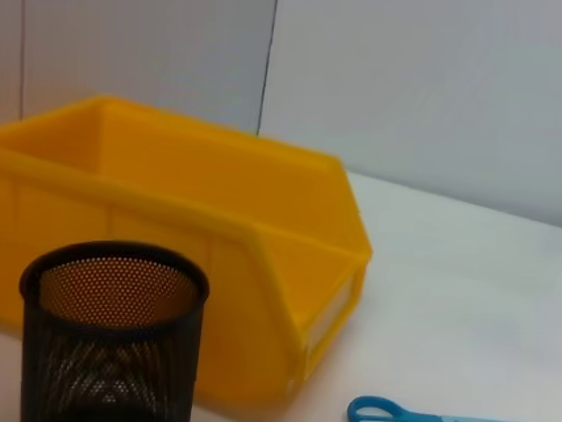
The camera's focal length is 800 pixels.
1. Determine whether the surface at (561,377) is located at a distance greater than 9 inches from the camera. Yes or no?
Yes.
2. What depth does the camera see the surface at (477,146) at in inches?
Approx. 32.8 inches.
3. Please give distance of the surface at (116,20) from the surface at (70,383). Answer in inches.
Approx. 12.0 inches.
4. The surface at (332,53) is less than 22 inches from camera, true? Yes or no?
No.
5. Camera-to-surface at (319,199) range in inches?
Approx. 20.9 inches.
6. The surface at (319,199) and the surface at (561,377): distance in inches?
Approx. 8.1 inches.
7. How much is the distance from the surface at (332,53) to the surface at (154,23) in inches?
Approx. 10.7 inches.
